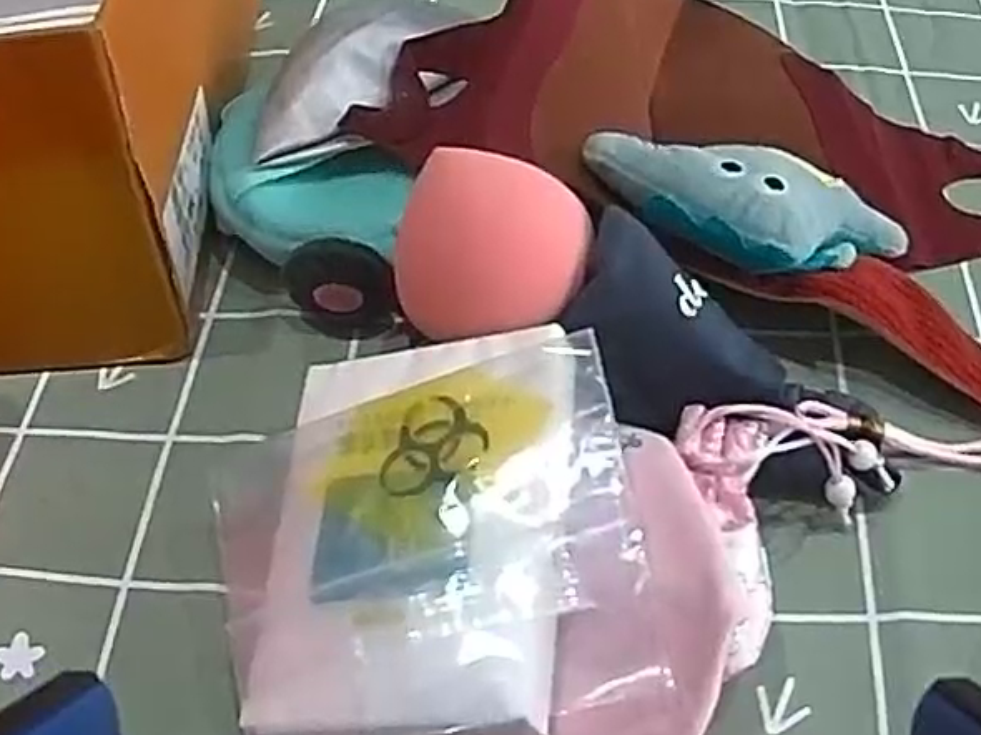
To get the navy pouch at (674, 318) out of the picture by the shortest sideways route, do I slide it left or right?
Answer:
right
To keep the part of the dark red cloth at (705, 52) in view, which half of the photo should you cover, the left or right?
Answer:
left
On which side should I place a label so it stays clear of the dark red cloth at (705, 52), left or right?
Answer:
left
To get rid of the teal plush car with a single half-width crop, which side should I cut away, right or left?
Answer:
left
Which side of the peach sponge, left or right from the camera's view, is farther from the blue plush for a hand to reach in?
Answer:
left
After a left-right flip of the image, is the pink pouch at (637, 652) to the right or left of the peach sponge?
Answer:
left
